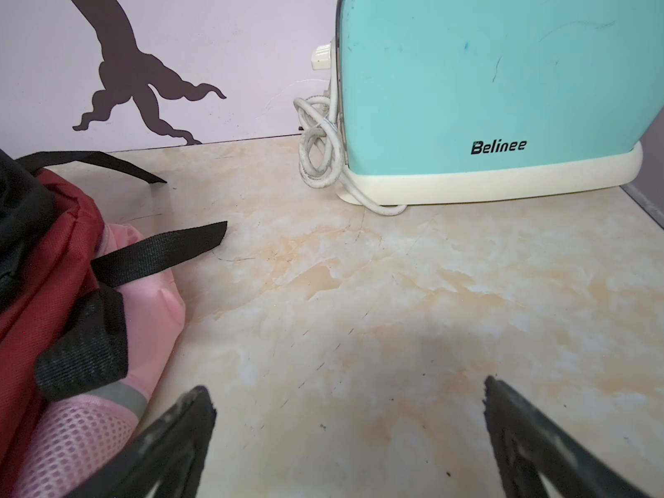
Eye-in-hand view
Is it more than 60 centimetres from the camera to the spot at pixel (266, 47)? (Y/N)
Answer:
N
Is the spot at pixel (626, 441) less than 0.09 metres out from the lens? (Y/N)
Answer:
N
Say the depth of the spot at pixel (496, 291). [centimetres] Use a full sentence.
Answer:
In this image, the depth of the spot at pixel (496, 291) is roughly 20.6 centimetres.
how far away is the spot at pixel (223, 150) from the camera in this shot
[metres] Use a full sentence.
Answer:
From the viewpoint of this photo, the spot at pixel (223, 150) is 0.407 metres away.
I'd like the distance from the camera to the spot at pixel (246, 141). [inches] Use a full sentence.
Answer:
From where the picture was taken, the spot at pixel (246, 141) is about 16.4 inches away.
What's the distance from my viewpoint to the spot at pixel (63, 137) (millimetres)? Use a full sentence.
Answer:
In camera coordinates, the spot at pixel (63, 137) has a depth of 477 millimetres.
